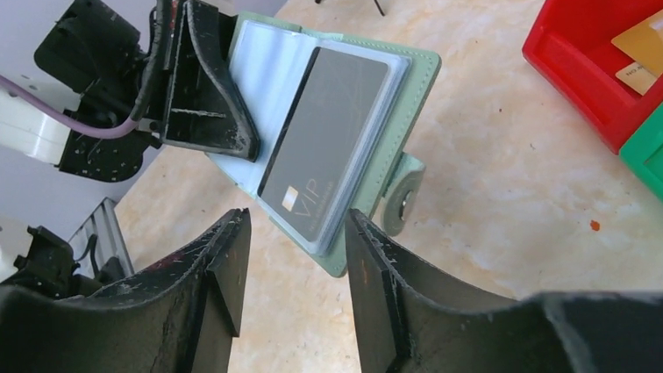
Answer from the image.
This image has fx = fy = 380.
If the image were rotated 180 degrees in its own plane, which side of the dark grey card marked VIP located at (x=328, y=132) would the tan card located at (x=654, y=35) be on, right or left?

Left.

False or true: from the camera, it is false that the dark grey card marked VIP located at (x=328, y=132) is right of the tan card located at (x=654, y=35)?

True.

